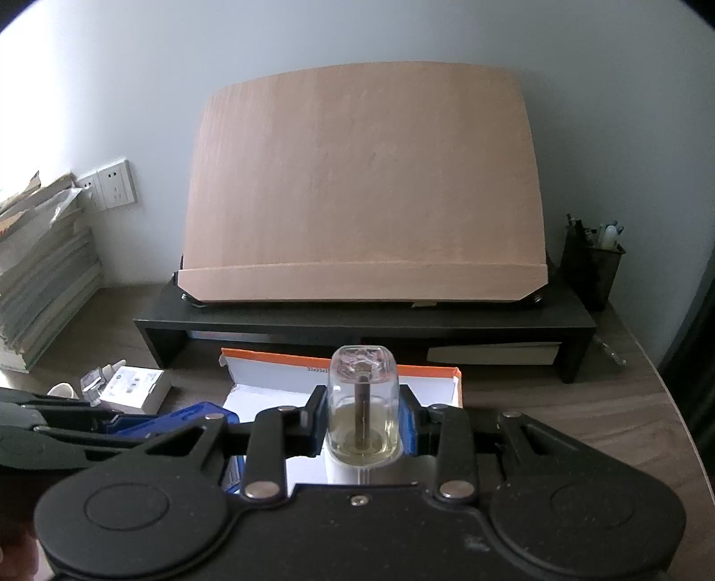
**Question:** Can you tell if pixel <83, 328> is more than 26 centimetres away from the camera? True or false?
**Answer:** True.

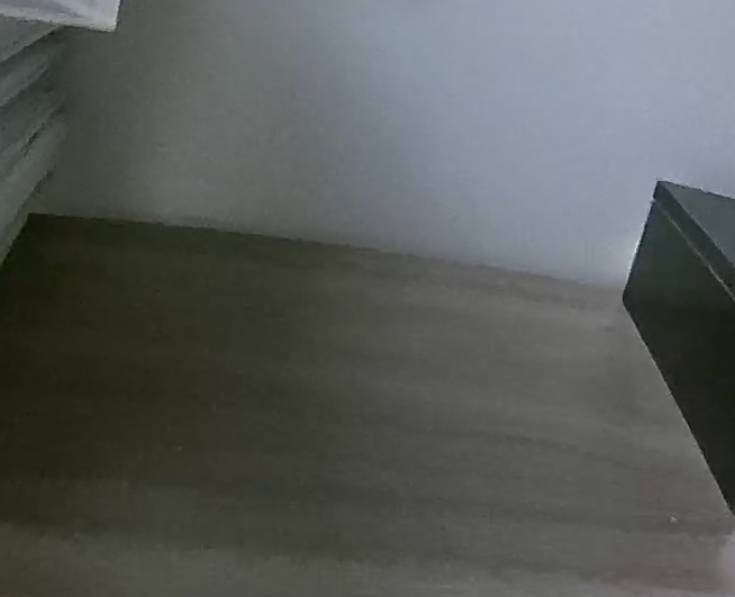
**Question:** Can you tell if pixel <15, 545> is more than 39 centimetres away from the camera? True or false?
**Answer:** False.

